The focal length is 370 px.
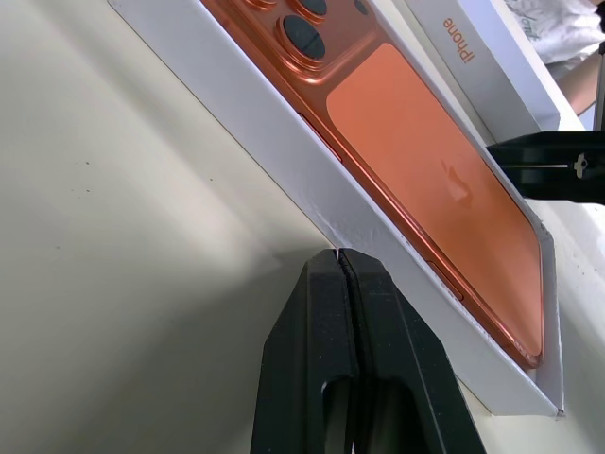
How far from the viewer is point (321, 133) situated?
0.317 feet

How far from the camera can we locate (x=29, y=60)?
0.08 metres

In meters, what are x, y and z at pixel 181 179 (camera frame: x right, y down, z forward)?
(-0.029, -0.012, 0.090)

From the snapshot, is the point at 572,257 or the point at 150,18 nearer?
the point at 150,18

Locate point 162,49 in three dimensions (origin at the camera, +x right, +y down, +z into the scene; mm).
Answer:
(-36, -46, 95)

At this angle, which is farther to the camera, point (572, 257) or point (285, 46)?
point (572, 257)

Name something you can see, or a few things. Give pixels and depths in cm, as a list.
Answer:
- white box (312,180): 9.9 cm

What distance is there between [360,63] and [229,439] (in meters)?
0.11

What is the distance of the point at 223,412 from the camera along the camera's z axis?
0.248ft

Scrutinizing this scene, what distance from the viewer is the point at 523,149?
18.4 centimetres

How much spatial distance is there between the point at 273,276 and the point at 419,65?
114mm

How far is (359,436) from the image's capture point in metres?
0.06

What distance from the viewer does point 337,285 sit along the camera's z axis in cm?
7.4

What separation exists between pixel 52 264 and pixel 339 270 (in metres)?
0.06

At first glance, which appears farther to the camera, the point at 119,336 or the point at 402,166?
the point at 402,166

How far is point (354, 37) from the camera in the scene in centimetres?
12.7

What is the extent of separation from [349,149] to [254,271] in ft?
0.13

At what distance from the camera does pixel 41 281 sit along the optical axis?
0.07m
